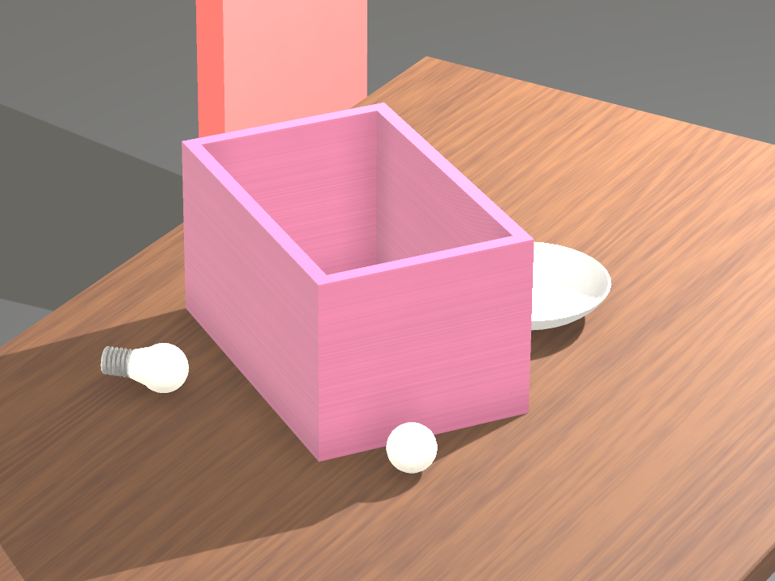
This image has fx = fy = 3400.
more remote of point 171,165 and point 429,251: Point 171,165
3D dist the ball at 412,447 to point 193,375: 0.26 m
the bulb at 148,365 camera range: 2.96 m
point 557,303 range from camera: 3.13 m
